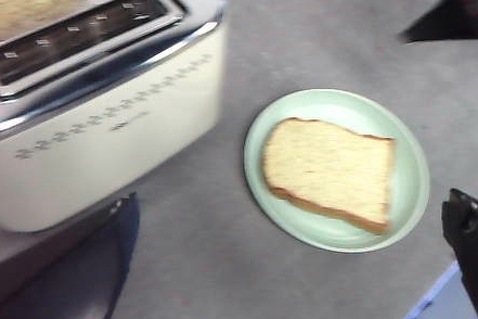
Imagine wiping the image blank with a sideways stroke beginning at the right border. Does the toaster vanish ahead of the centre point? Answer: No
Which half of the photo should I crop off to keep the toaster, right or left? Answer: Right
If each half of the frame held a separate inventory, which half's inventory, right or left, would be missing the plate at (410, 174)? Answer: Left
